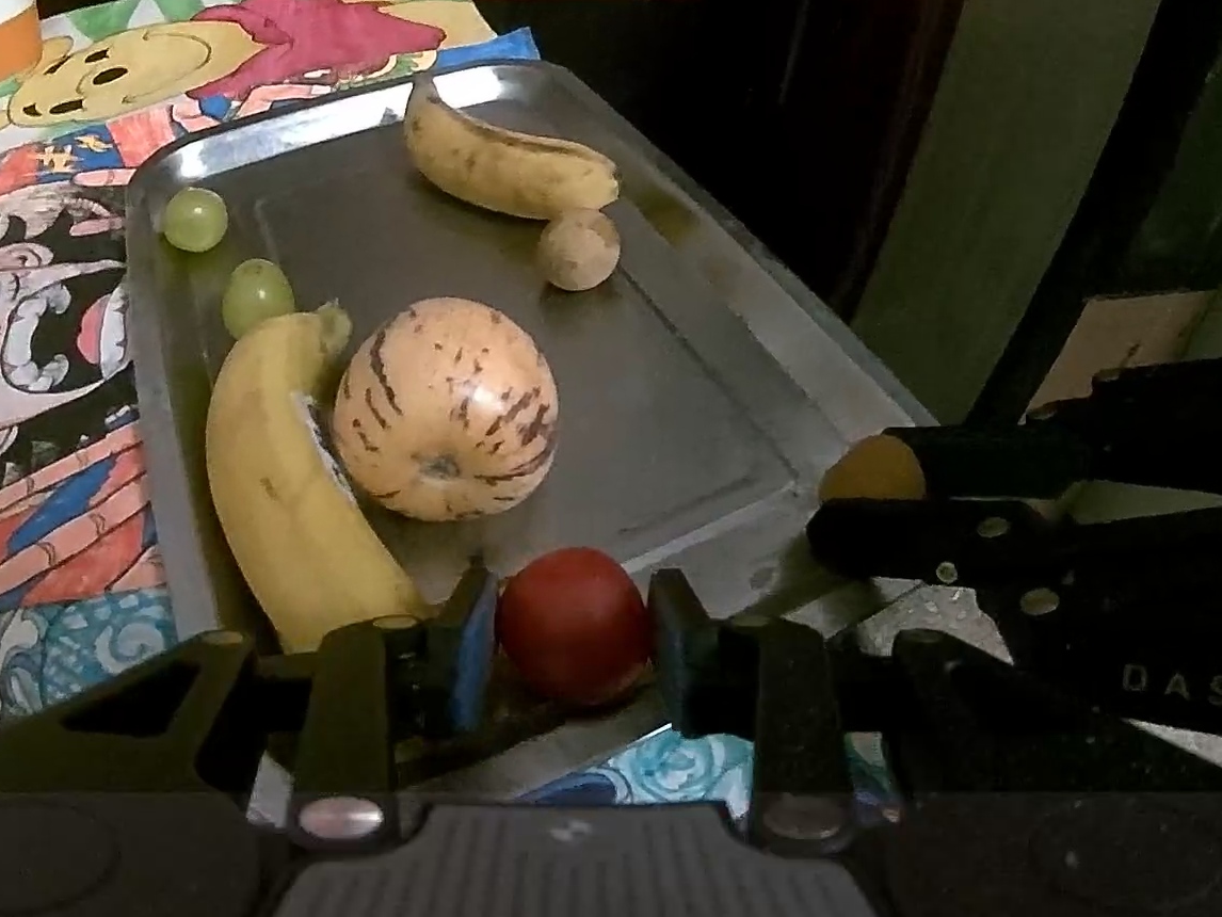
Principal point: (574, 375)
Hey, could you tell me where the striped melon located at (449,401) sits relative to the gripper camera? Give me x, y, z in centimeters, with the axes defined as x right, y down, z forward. (-2.7, 0.1, 17.2)
